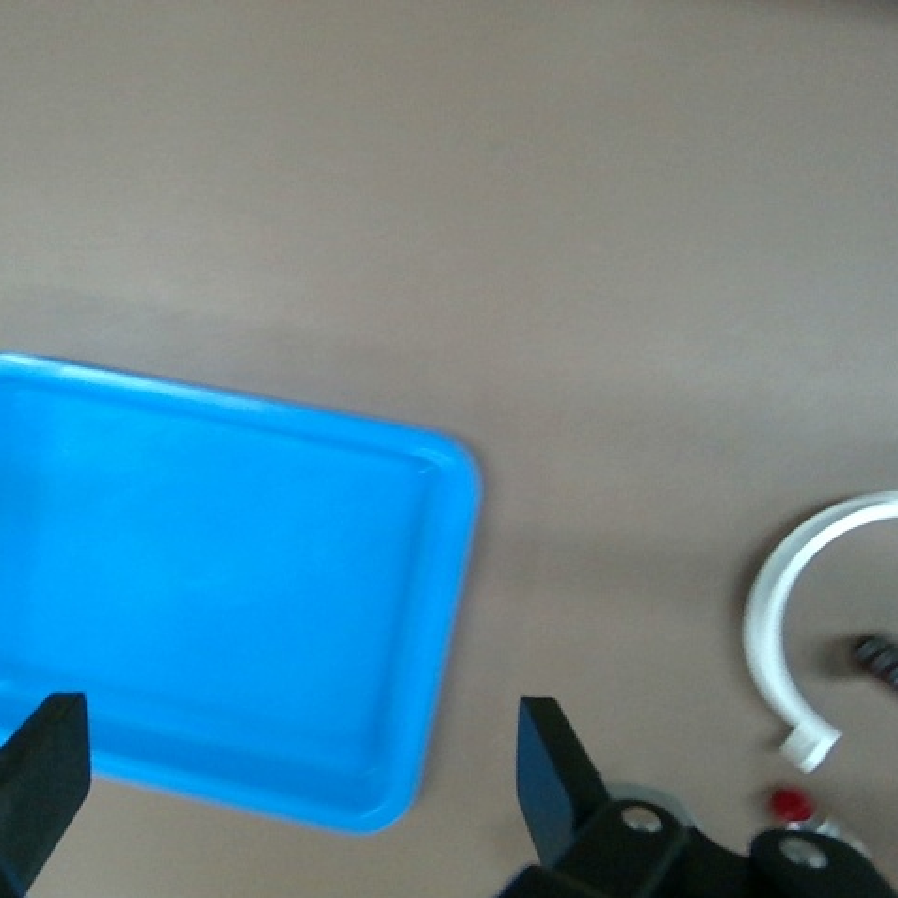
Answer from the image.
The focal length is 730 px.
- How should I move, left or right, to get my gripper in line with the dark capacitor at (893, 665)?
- Right
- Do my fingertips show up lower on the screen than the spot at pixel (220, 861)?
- No
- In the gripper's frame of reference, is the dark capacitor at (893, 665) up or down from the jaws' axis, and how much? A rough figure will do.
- Down 3 in
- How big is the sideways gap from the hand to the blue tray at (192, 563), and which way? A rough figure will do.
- Left 4 in
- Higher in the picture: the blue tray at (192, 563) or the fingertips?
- The blue tray at (192, 563)
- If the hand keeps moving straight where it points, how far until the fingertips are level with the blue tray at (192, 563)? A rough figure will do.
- 13 in
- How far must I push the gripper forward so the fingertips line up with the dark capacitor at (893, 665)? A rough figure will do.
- 10 in
